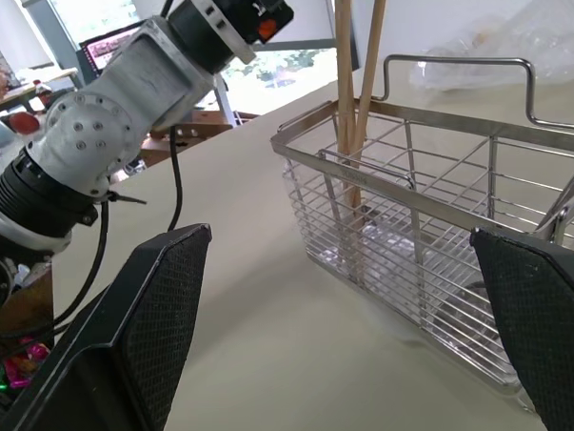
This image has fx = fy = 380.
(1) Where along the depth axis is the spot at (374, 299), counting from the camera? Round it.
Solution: 32 cm from the camera.
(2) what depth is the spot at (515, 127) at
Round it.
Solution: The spot at (515, 127) sits about 21 cm away.
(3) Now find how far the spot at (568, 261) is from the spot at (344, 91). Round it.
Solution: approx 27 cm
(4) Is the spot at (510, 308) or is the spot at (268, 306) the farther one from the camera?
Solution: The spot at (268, 306) is farther.
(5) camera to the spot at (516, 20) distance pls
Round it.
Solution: Maybe 52 cm.
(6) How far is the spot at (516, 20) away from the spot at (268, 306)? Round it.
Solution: 52 cm or so.
